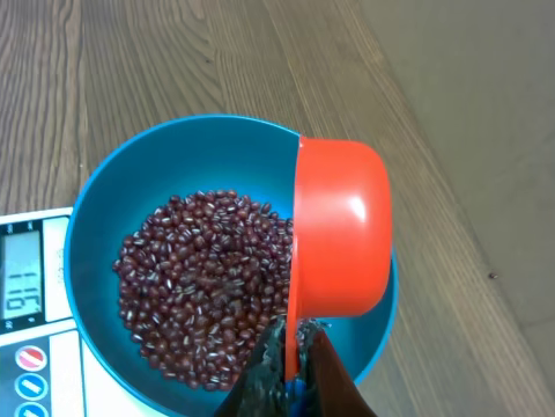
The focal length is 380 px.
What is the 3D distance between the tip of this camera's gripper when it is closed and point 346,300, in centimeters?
2.2

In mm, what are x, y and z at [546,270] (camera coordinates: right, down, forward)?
(253, 58, 335)

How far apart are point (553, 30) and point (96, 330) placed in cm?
41.6

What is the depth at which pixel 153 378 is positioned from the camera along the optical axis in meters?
0.19

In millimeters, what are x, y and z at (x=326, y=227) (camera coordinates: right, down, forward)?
(14, 5, 102)

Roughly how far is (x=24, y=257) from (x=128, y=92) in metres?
0.17

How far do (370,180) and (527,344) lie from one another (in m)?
0.36

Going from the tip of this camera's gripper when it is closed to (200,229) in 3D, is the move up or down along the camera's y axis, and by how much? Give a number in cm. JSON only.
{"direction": "up", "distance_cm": 2.1}

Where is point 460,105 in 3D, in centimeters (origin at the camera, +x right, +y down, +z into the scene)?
(21.0, -11.7, 41.4)

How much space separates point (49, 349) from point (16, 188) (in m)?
0.12

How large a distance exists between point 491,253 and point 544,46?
0.678ft

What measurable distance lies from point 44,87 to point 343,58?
1.119 ft

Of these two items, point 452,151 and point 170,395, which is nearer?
point 170,395

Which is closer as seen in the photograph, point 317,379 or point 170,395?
point 317,379

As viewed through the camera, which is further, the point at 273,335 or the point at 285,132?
the point at 285,132

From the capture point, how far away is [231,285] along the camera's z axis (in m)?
0.23

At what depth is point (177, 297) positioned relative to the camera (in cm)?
21.9

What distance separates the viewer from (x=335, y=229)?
0.10 meters

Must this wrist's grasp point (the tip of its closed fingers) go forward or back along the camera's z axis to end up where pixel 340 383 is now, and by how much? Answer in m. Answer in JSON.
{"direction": "back", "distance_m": 0.032}

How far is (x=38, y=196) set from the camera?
0.28 meters

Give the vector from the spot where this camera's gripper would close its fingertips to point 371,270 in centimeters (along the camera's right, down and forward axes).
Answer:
(2.1, -1.7, 1.1)

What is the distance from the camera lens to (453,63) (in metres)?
0.42

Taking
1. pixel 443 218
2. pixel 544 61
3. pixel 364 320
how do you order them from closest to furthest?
pixel 364 320 → pixel 544 61 → pixel 443 218

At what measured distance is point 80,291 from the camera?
166mm

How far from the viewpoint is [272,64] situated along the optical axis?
432 mm

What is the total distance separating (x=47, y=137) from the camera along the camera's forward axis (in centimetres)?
29.9

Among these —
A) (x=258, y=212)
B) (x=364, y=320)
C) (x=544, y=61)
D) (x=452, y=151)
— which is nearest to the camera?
(x=364, y=320)
